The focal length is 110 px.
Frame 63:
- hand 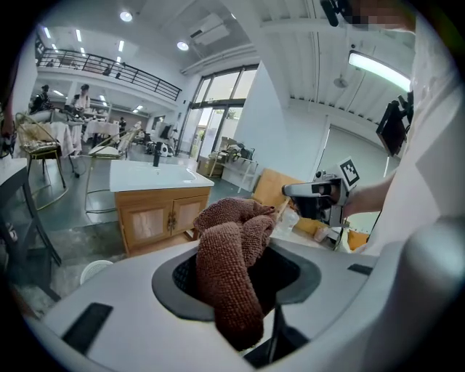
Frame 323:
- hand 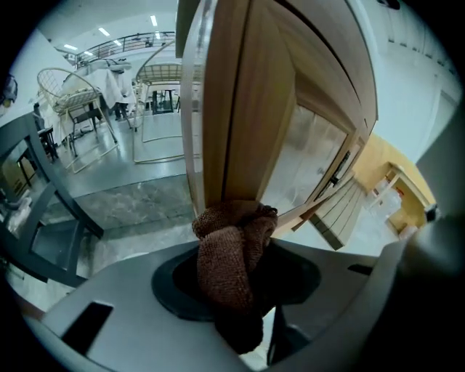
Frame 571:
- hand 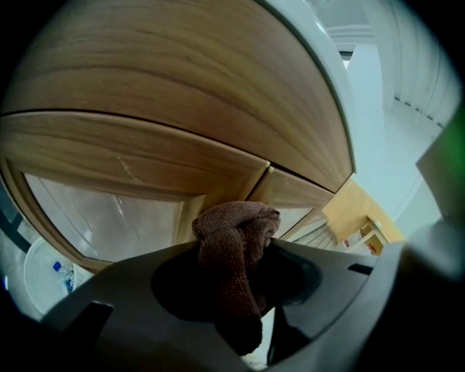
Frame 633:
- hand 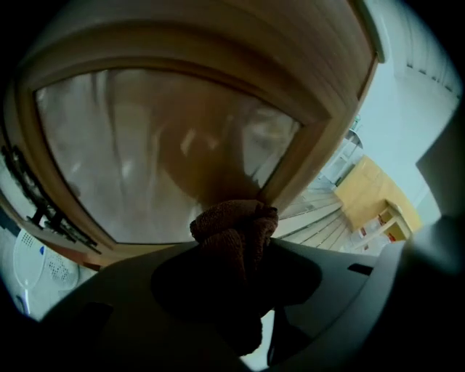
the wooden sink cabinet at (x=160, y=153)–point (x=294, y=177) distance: 0.1 m
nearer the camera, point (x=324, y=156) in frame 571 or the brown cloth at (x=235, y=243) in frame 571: the brown cloth at (x=235, y=243) in frame 571
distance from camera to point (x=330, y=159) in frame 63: 2.0 m
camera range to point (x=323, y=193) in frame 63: 0.2 m
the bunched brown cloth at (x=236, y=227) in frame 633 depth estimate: 0.1 m
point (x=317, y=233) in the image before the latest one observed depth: 1.2 m
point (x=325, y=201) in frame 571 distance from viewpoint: 0.2 m
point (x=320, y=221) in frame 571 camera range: 1.4 m
